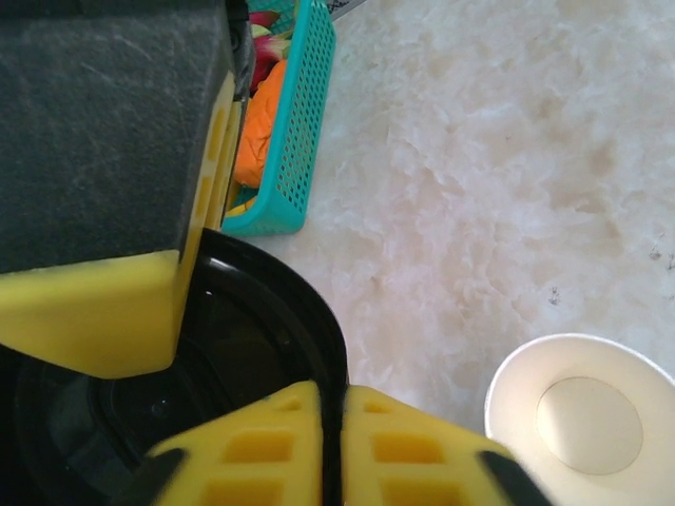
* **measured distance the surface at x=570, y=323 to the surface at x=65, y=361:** 13 inches
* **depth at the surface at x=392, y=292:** 15 inches
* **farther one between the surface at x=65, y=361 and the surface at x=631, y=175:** the surface at x=631, y=175
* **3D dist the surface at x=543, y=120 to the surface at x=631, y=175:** 3 inches
